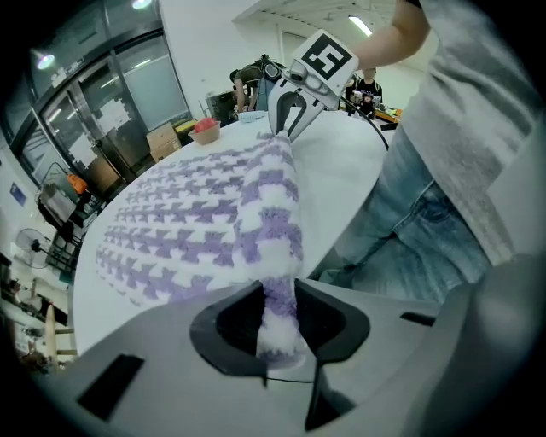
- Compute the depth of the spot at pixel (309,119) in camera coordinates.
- 19.8 centimetres
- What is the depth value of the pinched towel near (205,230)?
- 15.1 centimetres
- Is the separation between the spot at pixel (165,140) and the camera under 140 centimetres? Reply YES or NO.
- NO
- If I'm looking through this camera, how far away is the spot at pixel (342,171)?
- 22.0 centimetres
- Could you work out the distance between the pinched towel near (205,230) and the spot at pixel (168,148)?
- 348.2 centimetres
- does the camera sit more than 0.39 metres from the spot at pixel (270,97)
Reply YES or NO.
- NO
